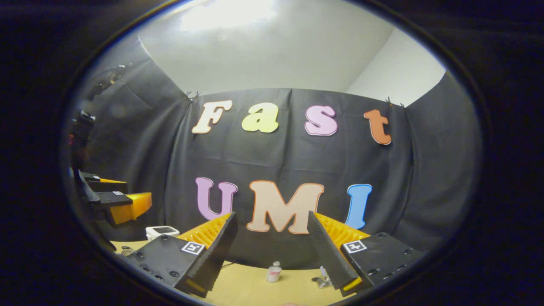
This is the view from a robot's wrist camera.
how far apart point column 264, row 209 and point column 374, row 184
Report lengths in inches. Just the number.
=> 24.8
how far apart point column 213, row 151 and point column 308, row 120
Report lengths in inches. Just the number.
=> 23.4
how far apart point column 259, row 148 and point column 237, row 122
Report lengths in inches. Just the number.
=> 9.6
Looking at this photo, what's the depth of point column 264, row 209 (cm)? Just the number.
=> 63.3
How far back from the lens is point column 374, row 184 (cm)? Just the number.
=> 60.5
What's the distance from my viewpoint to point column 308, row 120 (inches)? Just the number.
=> 30.3
